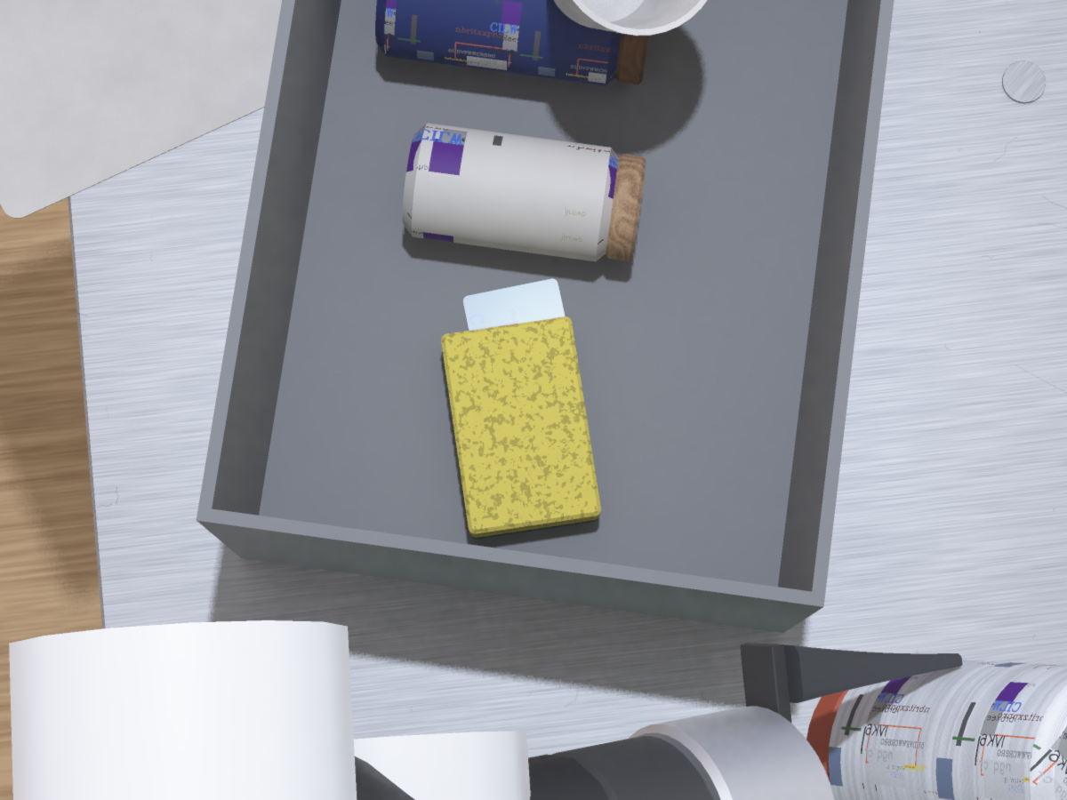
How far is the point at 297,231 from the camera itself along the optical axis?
123.9cm

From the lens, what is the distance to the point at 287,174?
1.172m

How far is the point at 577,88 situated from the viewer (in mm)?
1282

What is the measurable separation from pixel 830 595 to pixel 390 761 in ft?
1.926

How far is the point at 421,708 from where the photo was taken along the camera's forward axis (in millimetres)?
1226

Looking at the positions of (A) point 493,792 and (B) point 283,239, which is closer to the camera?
(A) point 493,792

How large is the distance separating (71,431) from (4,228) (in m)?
0.216

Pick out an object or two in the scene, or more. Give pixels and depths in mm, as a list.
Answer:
- jar (522, 193): 1208 mm

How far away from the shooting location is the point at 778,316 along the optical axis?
4.133ft

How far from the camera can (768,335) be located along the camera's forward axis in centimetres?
125.8

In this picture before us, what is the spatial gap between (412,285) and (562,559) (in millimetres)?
252

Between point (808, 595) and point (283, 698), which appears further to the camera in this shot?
point (808, 595)

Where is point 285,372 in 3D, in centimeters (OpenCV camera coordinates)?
(-13.8, -1.6, 125.3)

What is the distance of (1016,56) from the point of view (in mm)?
1291

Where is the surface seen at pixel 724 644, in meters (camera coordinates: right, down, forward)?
(0.104, 0.134, 1.232)

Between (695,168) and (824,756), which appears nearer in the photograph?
(824,756)

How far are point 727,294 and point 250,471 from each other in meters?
0.286

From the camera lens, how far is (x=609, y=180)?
1211 mm
